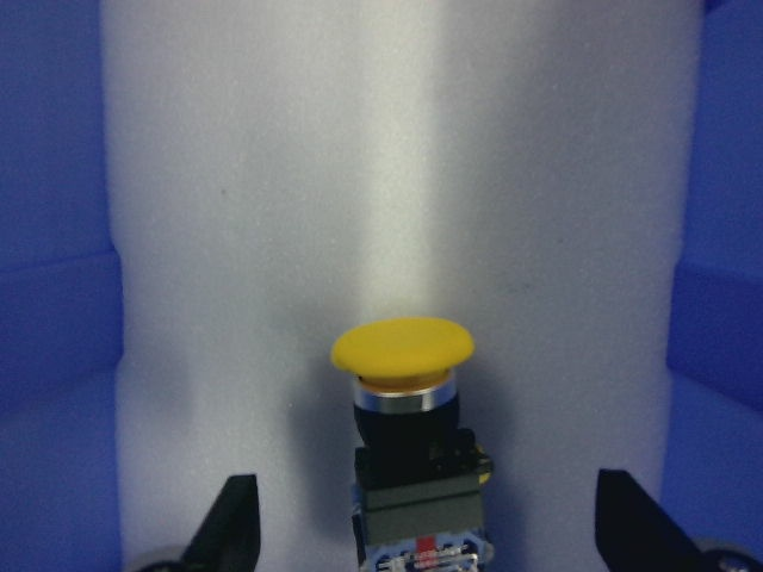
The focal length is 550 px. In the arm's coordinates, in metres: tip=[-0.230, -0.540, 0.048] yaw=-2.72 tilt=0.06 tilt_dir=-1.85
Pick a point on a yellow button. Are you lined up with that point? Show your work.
Yellow button: pixel (407, 395)
Going straight down, the gripper lands at: (425, 486)
Error right in the picture ≈ -0.006 m
Error up in the picture ≈ 0.031 m
Picture right, in the arm's axes = (cos(yaw), sin(yaw)) = (cos(-2.72), sin(-2.72)) = (-0.912, -0.409)
Picture up, in the arm's axes = (-sin(yaw), cos(yaw)) = (0.409, -0.912)
Move = error right × picture right + error up × picture up = -0.006 × (-0.912, -0.409) + 0.031 × (0.409, -0.912) = (0.018, -0.026) m
Goal = tip + move = (-0.230, -0.540) + (0.018, -0.026) = (-0.212, -0.566) m
Distance to move = √(0.018² + (-0.026)²) = 0.032 m
Lined up (within 0.02 m)? 0.032 ≥ 0.02, so no
